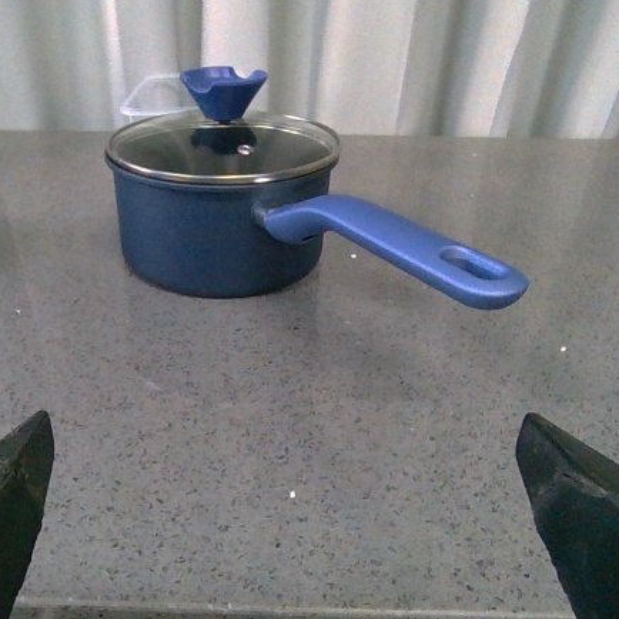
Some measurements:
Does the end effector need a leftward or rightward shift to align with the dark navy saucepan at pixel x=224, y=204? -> Left
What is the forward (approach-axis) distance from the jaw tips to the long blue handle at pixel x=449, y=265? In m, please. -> Around 0.135 metres
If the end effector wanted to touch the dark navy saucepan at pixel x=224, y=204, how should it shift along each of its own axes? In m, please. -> Left by 0.011 metres, down by 0.056 metres, forward by 0.261 metres
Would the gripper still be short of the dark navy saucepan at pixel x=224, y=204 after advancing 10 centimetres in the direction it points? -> Yep
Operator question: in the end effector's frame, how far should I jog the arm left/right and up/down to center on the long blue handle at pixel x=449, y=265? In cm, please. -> Right by 8.4 centimetres, down by 3.5 centimetres
